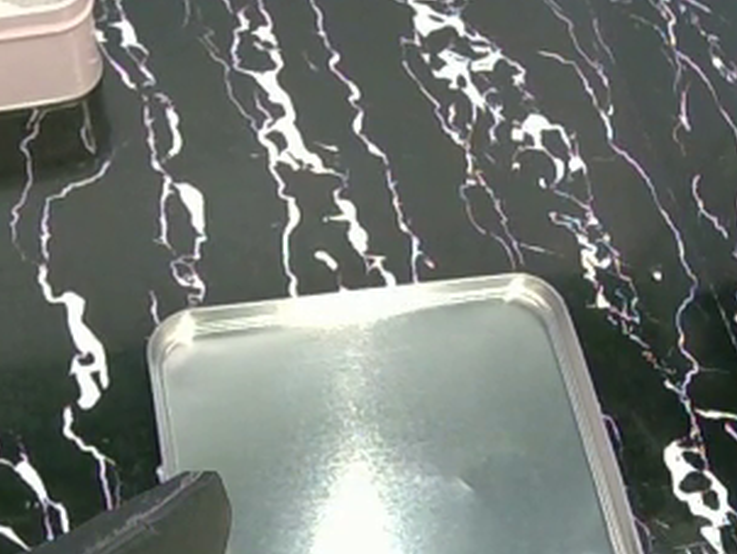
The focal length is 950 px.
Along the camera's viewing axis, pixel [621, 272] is 468 mm out.
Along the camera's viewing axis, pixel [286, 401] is 407 mm out.
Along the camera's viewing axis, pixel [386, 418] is 409 mm out.
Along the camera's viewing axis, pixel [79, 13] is 433 mm out.
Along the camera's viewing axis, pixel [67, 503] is 375 mm out.
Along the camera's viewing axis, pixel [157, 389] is 396 mm out.
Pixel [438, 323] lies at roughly 435 mm from the camera.
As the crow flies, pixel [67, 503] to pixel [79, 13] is 204 mm.
